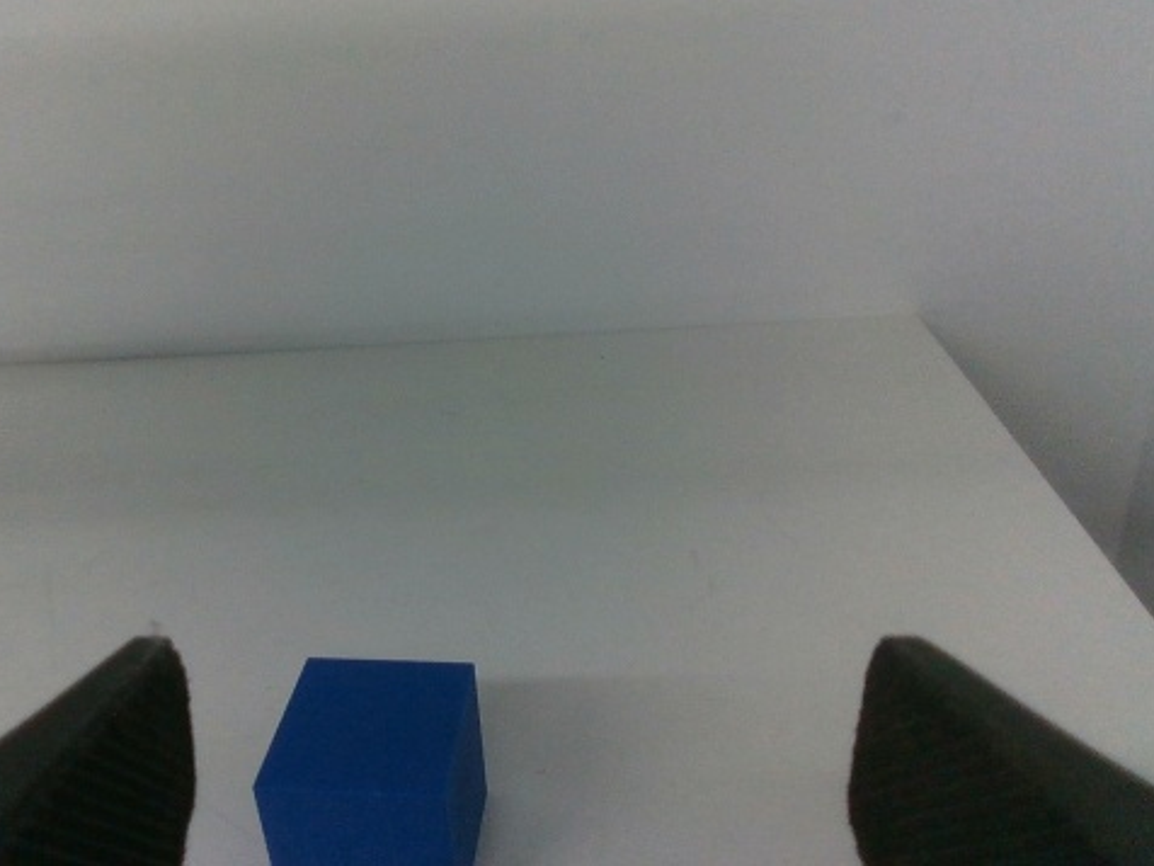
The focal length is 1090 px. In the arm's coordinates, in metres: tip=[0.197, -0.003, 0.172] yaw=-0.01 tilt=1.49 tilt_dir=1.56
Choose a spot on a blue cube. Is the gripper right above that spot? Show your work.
Blue cube: pixel (374, 758)
Where the gripper would land: below the picture
Error right in the picture ≈ -0.038 m
Error up in the picture ≈ 0.126 m
Picture right, in the arm's axes = (cos(yaw), sin(yaw)) = (cos(-0.01), sin(-0.01)) = (1.000, -0.010)
Picture up, in the arm's axes = (-sin(yaw), cos(yaw)) = (0.010, 1.000)
Move = error right × picture right + error up × picture up = -0.038 × (1.000, -0.010) + 0.126 × (0.010, 1.000) = (-0.037, 0.126) m
New position = tip + move = (0.197, -0.003) + (-0.037, 0.126) = (0.160, 0.123) m
Length of the move = √((-0.037)² + 0.126²) = 0.131 m
Lined up (within 0.02 m)? 0.131 ≥ 0.02, so no
